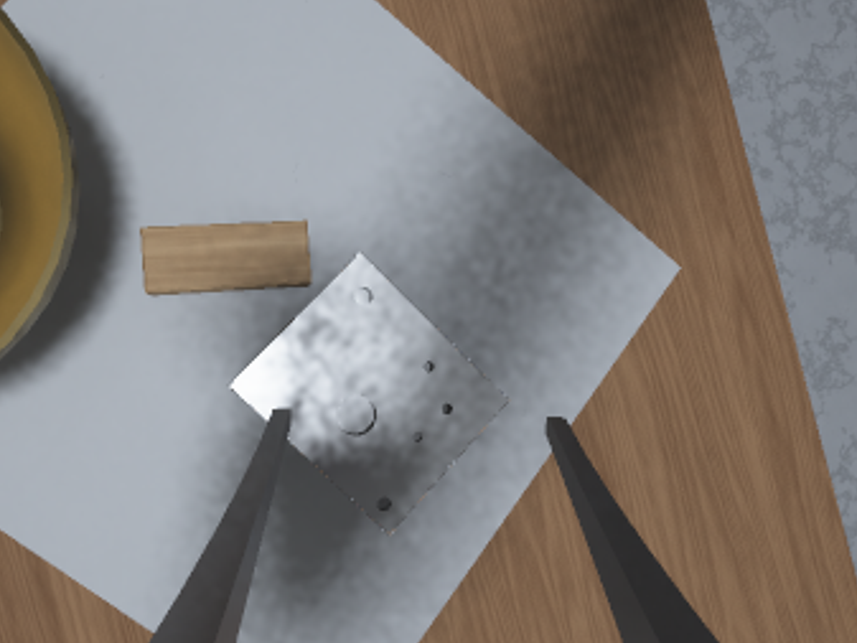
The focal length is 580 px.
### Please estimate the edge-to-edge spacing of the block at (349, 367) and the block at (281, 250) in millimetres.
6 millimetres

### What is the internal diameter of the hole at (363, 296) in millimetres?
8 millimetres

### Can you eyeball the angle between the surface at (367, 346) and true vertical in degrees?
90°

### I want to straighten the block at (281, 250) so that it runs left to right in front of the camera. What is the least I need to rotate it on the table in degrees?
5°

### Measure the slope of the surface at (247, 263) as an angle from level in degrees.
0°

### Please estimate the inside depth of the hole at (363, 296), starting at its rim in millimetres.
7 millimetres

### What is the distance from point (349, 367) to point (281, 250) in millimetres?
63 millimetres

